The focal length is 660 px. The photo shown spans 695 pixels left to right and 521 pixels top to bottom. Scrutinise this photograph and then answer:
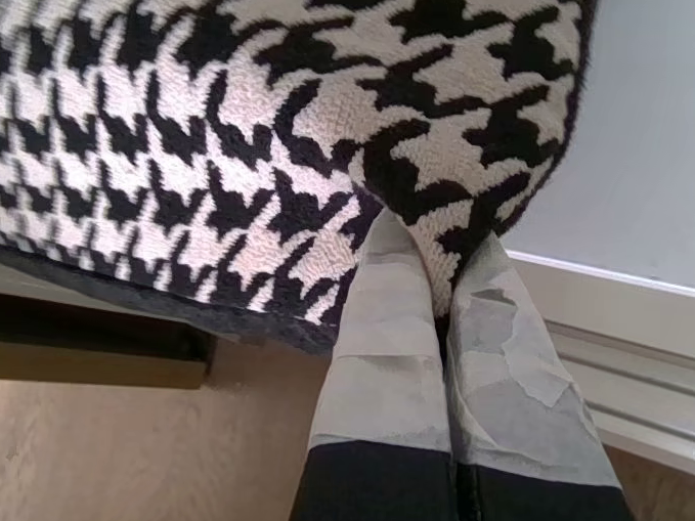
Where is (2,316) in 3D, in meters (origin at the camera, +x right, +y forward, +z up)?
(-0.404, 0.782, -0.066)

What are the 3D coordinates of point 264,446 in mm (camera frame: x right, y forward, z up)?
(-114, 911, -255)

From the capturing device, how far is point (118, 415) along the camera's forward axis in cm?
108.1

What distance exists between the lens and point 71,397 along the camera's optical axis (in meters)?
1.151

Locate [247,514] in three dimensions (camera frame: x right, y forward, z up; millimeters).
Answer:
(-139, 913, -350)

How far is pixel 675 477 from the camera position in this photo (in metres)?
0.636

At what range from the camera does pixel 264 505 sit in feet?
2.945

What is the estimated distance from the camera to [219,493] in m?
0.943

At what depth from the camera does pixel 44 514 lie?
1143 millimetres

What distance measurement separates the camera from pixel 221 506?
3.075 feet

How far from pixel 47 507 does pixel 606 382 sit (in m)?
0.970

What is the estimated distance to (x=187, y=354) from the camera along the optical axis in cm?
99.1

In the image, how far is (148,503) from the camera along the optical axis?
101.5 centimetres
